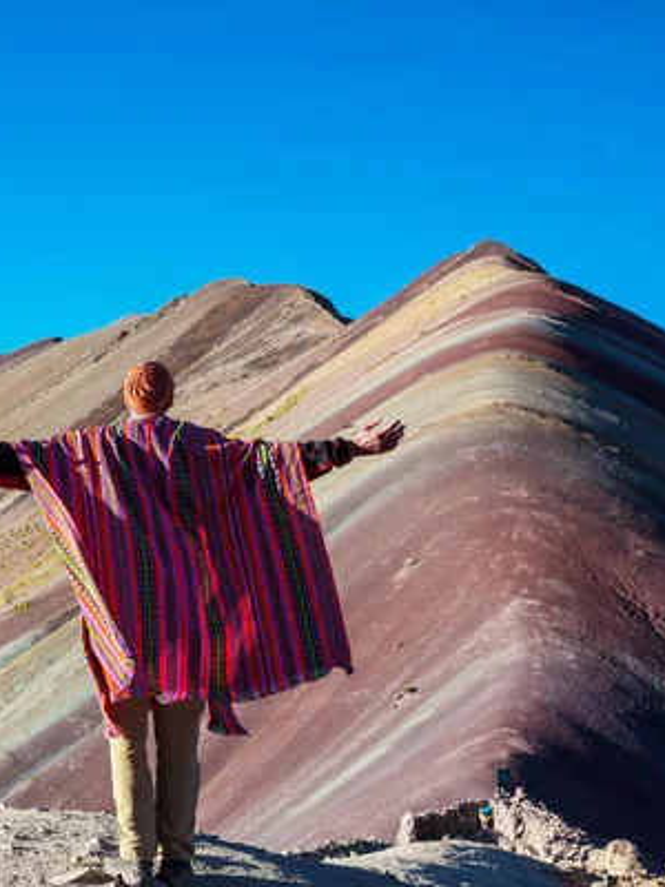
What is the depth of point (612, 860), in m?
7.40
